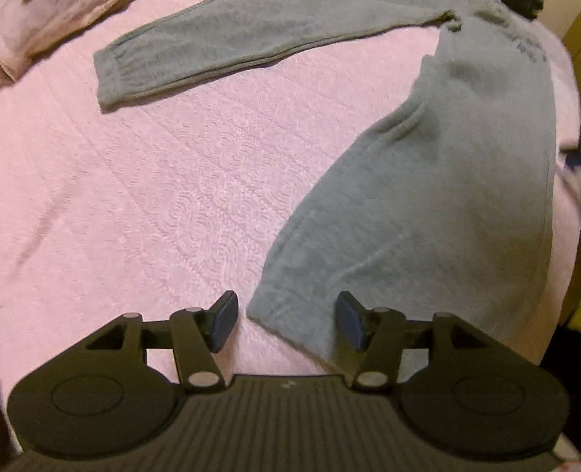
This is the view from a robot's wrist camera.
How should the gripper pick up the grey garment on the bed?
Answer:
Pinch a fold of the fabric near an edge and lift slowly so it doesn't drag the cover underneath.
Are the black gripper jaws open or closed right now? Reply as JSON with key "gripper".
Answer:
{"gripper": "open"}
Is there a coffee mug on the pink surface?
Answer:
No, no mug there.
How far from the camera would you say the pink bedspread @ 162,199 is?
Answer:
approximately 7.7 inches
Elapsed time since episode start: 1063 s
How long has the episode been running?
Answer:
The episode has been running for 1063 s.
